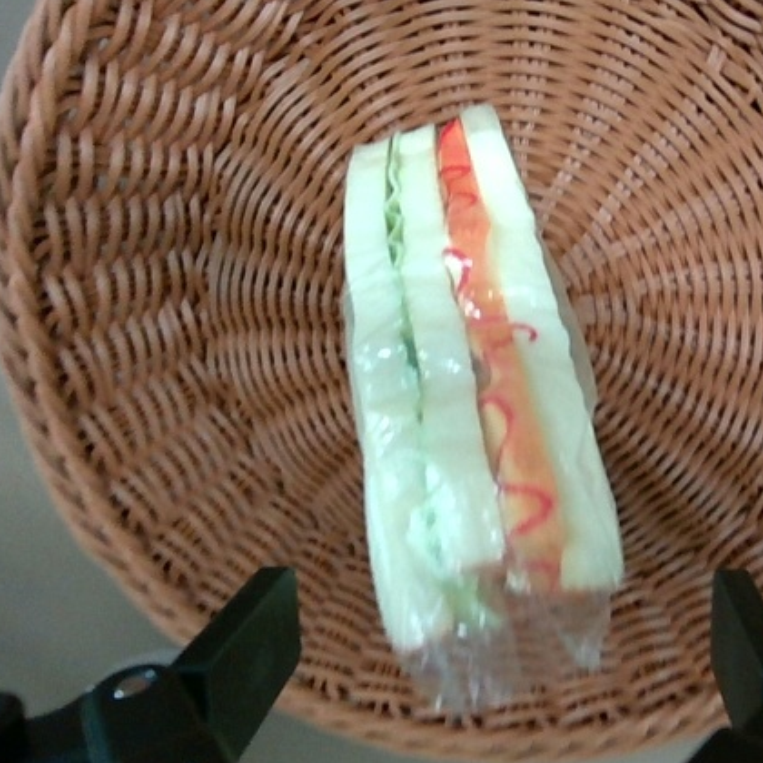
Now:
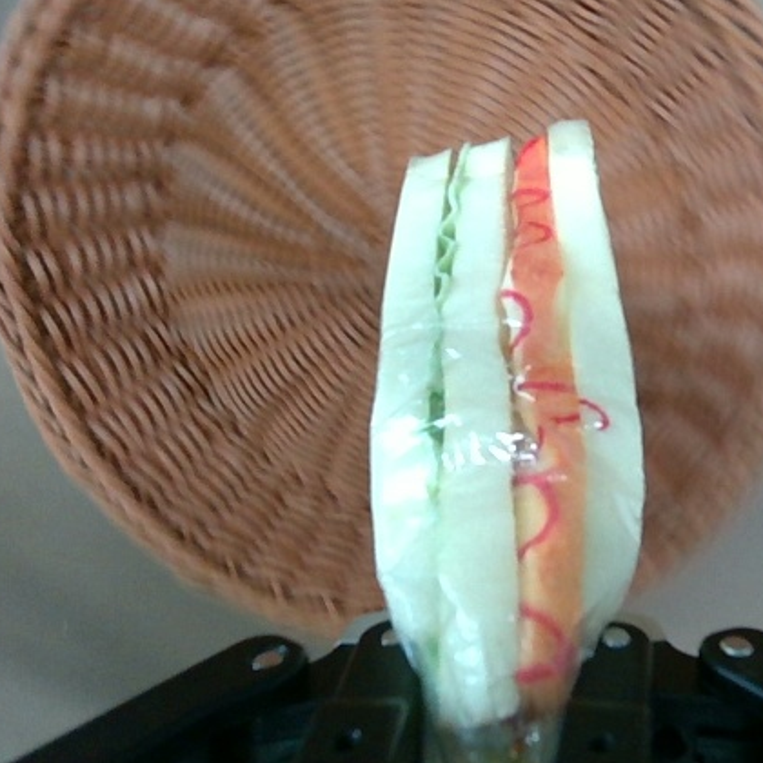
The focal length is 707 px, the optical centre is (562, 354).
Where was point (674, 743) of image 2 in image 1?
on the gripper
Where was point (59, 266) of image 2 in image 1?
[83, 294]
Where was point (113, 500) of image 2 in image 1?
[138, 580]
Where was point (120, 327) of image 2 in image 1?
[151, 367]
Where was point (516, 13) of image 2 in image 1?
[651, 11]
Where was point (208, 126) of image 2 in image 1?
[266, 127]
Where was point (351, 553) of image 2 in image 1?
hidden
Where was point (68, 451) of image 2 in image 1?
[85, 520]
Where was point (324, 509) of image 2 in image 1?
hidden
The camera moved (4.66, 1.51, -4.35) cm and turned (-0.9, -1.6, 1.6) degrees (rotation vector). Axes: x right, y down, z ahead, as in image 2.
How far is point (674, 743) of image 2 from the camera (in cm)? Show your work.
Same point in image 1: it moves with the camera, so can't triangulate
Depth by eye ≈ 10.6 cm
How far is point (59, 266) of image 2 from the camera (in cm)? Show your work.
Same point in image 1: (83, 294)
Lens distortion: small
Without the rotation = (83, 294) rotated by (0.9, 1.6, -1.6) degrees = (109, 297)
Shift in x = 109 - 59 = 50 px
Pixels from centre = 109 - 562 = -453 px
Depth = (focal length * move right - pixels from centre * move ahead) / shift = (707 * 4.66 - (-453) * (-4.35)) / 50 = (3294.62 - 1970.55) / 50 = 1324.07 / 50 = 26.5 cm
